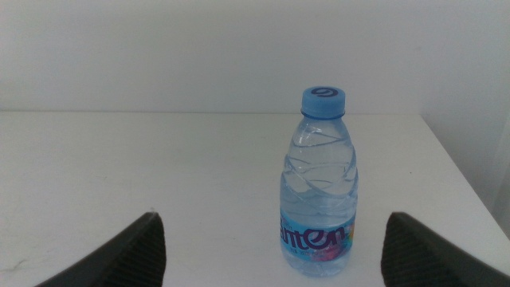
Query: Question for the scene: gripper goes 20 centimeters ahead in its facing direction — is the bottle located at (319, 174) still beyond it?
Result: no
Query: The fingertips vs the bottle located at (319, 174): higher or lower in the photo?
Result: lower
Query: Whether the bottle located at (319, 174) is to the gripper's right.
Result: yes
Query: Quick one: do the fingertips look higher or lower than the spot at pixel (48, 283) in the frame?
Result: higher
